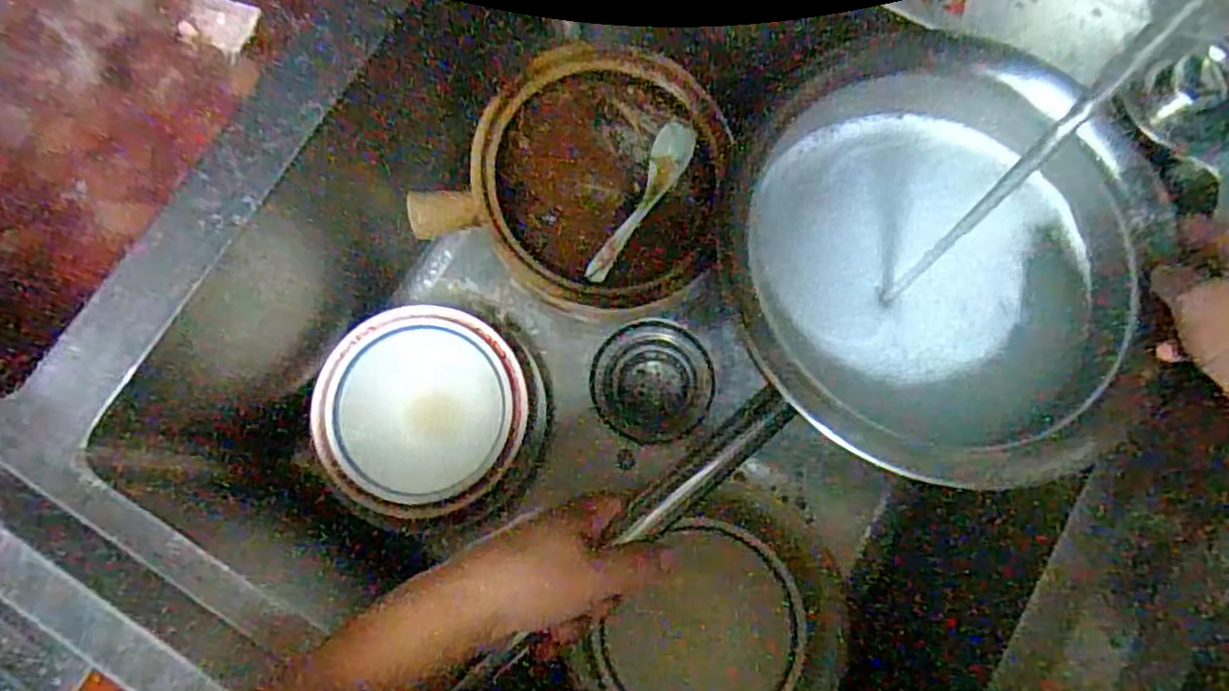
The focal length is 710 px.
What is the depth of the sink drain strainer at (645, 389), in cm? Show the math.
Edge pixels: (590, 382), (715, 382)
Actual span ≈ 11.5 cm
Span in the image = 715 - 590 = 125 px
Depth = focal length × actual span / span in the image = 710 × 11.5 / 125 = 65.3 cm
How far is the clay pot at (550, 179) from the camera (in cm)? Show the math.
Edge pixels: (406, 196), (717, 196)
Actual span ≈ 26.9 cm
Span in the image = 717 - 406 = 311 px
Depth = focal length × actual span / span in the image = 710 × 26.9 / 311 = 61.4 cm
